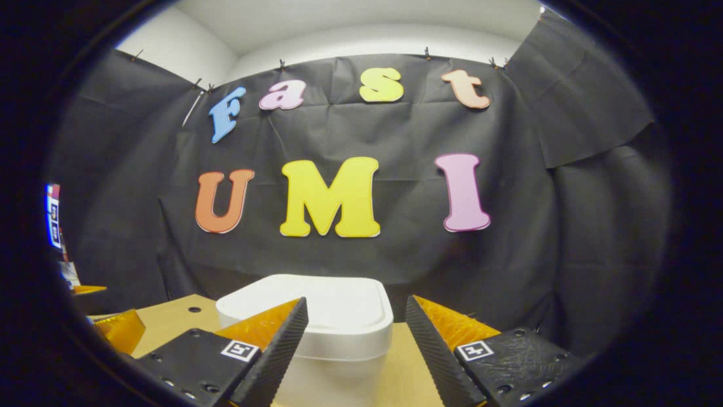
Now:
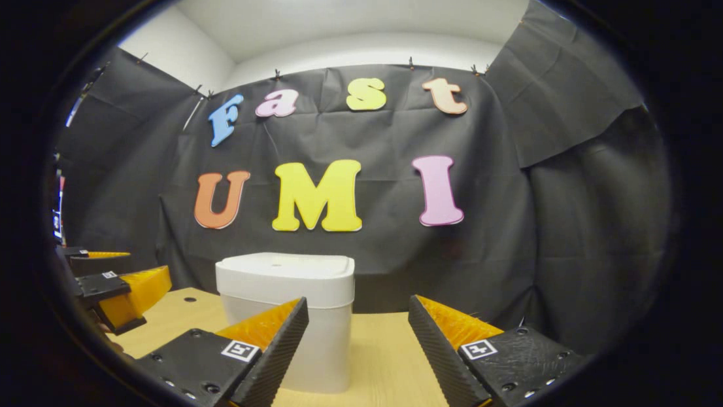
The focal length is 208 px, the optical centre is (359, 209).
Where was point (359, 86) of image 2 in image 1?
[373, 76]
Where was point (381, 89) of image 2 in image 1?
[397, 80]
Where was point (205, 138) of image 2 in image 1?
[205, 134]
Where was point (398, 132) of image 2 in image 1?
[417, 127]
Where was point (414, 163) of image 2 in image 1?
[437, 161]
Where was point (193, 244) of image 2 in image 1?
[195, 249]
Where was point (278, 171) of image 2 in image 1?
[285, 169]
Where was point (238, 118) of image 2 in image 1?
[240, 111]
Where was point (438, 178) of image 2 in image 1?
[464, 179]
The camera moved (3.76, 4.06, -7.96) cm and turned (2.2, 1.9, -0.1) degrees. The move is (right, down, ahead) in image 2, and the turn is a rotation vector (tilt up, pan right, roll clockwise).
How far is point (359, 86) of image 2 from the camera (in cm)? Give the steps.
In image 1: (373, 76)
Lens distortion: too large to triangulate
Estimated depth ~ 89.6 cm
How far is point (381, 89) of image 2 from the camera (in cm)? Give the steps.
In image 1: (397, 80)
Lens distortion: too large to triangulate
Estimated depth ~ 88.1 cm
